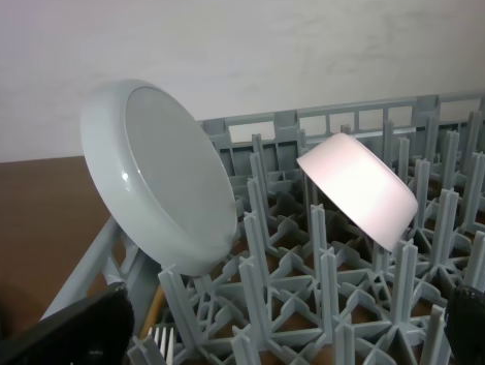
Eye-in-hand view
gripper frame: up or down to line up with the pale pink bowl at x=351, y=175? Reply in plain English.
In gripper coordinates, the vertical direction toward the pale pink bowl at x=351, y=175 is down.
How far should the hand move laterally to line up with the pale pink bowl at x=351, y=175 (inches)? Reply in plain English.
The lateral offset of the pale pink bowl at x=351, y=175 from the gripper fingertips is 1.8 inches right.
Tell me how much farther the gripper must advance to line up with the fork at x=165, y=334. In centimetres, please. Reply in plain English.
Measured along the approach axis, the fingertips are short of the fork at x=165, y=334 by 10.3 centimetres.
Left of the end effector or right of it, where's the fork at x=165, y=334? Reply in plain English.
From the hand's current position, the fork at x=165, y=334 is to the left.
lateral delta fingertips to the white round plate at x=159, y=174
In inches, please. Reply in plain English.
To line the gripper up with the white round plate at x=159, y=174, it needs to move 3.8 inches left.
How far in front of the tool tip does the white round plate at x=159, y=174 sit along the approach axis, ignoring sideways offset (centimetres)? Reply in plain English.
In the gripper's forward direction, the gap from the tips to the white round plate at x=159, y=174 measures 15.3 centimetres.
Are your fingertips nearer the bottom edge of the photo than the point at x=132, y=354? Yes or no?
No.
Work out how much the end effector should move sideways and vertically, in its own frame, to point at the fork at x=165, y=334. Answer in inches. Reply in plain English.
The sideways and vertical offset from the gripper's axis to the fork at x=165, y=334 is 3.6 inches left and 5.3 inches down.
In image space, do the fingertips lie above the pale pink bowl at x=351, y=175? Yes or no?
No.
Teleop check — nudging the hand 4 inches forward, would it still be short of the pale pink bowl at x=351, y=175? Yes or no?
Yes.
